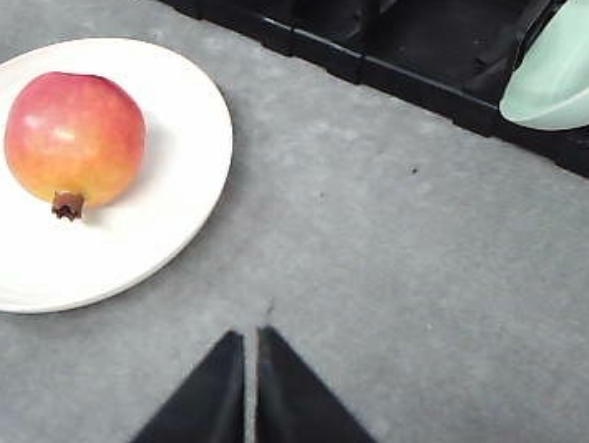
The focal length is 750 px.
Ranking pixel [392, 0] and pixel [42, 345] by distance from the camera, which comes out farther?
pixel [392, 0]

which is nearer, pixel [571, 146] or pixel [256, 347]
pixel [256, 347]

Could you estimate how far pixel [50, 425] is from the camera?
0.376 metres

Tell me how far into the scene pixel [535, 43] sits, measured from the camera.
0.456 metres

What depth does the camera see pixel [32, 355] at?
0.397 metres

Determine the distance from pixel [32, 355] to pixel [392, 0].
0.306 metres

